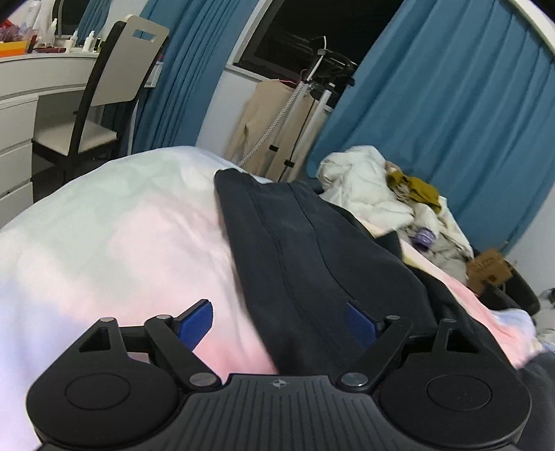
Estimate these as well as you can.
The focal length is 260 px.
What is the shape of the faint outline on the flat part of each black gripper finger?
Oval

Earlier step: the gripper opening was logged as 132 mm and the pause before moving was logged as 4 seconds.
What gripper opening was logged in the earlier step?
132 mm

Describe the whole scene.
A black two-part gripper is at the bottom of the view, in front of a bed with a pale pink, white and greenish sheet. A dark garment lies across the bed, with a pile of assorted items behind it. Blue curtains hang in the background, and a chair stands by a white desk on the left.

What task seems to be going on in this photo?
Folding dark clothing on a bed

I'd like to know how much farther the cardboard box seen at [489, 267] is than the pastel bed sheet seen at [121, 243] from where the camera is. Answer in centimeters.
It's 100.1cm farther away.

